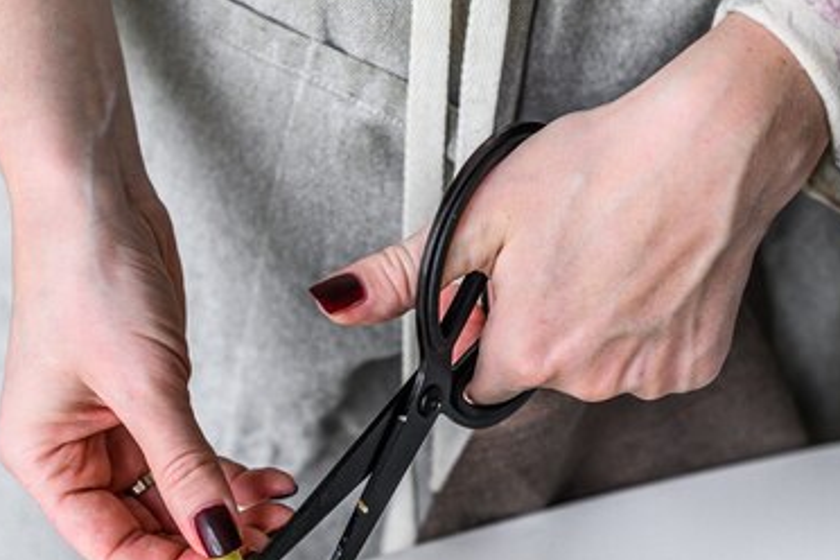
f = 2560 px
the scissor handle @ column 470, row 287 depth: 739 mm
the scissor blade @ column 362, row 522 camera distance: 732 mm
